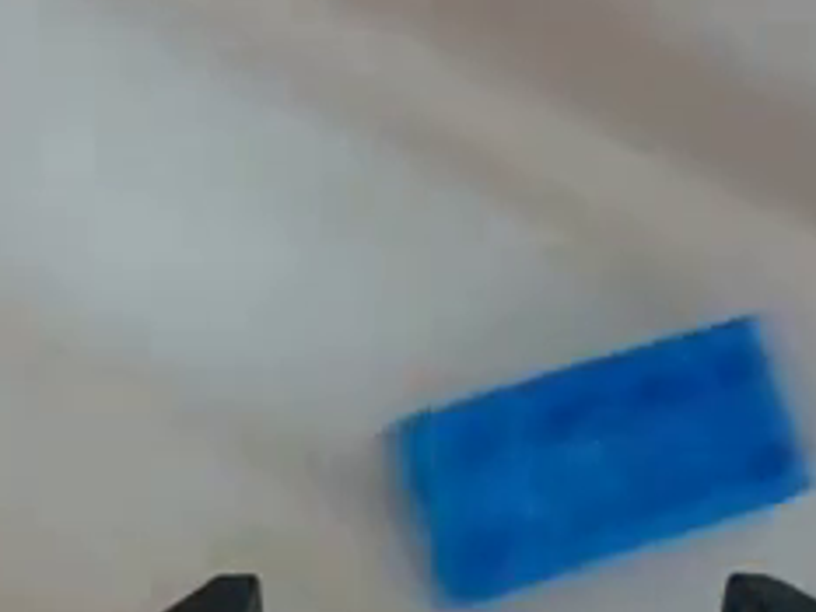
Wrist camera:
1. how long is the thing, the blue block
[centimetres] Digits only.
6.7
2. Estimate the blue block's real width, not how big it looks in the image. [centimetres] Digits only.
3.3
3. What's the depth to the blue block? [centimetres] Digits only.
18.7
